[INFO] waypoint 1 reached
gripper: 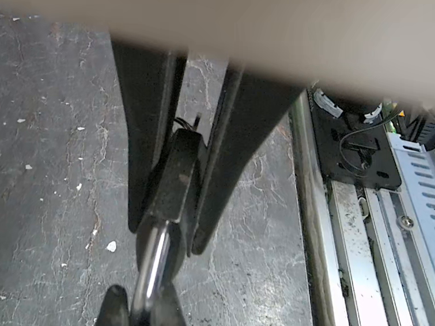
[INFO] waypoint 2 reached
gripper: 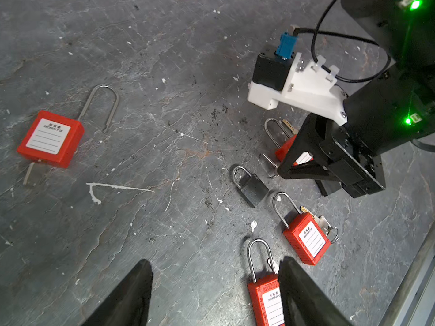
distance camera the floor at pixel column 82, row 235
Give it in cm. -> 20.5
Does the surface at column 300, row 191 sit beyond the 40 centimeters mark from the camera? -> no
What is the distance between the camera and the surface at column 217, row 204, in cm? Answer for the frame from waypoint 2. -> 25.5
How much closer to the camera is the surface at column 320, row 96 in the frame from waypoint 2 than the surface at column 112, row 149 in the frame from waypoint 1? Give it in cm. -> 15.8
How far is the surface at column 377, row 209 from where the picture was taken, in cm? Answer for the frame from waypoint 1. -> 38.7
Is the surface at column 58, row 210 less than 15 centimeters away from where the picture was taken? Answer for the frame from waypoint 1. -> no
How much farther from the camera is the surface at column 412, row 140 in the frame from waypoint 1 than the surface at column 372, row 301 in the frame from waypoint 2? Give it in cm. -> 17.3
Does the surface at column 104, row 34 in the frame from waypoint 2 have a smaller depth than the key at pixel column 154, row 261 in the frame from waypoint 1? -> no
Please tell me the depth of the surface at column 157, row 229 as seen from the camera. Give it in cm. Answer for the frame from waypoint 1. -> 9.9
